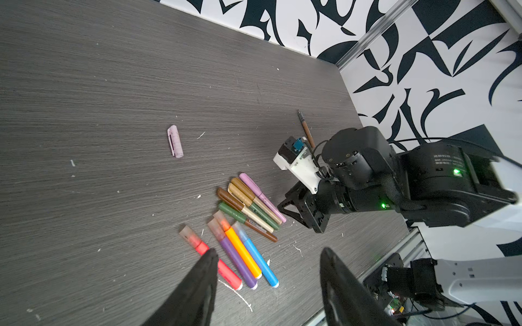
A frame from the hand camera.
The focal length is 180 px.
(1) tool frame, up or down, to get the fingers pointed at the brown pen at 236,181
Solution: down
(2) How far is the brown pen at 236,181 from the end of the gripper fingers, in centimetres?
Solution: 28.0 cm
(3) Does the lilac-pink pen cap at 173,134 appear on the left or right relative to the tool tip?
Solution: left
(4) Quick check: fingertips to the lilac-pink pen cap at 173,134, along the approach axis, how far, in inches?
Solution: 10.1 in
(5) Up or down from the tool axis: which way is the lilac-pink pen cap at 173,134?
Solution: down
